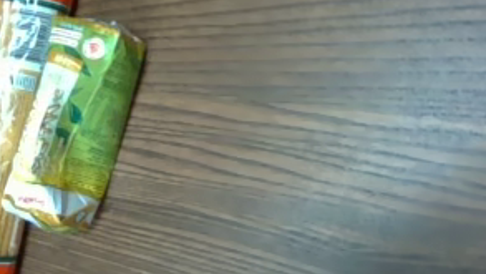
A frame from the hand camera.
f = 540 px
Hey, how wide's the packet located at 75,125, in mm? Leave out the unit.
61

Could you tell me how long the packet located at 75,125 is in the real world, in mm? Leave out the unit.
133

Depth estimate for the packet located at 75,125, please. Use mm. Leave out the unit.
336

